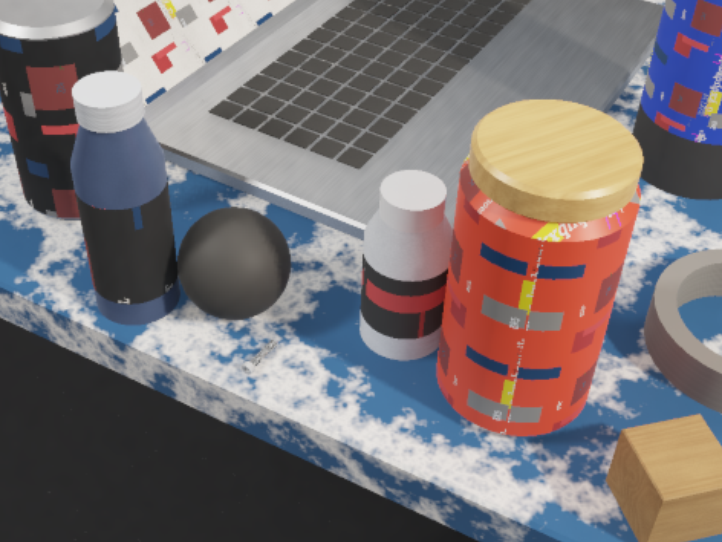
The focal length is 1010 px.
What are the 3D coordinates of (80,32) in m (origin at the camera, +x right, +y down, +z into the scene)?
(-0.139, -0.118, 0.496)

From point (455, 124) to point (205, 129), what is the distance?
0.156 meters

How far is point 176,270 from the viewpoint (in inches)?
20.25

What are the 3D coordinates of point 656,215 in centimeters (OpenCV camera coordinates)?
(17.3, -3.3, 59.2)

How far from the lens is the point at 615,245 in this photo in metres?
0.394

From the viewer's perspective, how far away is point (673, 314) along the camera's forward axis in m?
0.496

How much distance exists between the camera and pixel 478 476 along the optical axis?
45.0 cm

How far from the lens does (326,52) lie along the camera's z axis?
69.3cm

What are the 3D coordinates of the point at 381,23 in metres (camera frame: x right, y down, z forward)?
(0.015, -0.179, 0.726)

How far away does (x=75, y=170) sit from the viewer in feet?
1.501

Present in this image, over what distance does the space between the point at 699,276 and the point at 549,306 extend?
6.25 inches

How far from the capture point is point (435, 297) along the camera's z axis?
0.477 m

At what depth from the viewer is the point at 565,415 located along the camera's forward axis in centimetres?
45.9

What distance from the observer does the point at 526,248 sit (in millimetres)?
387
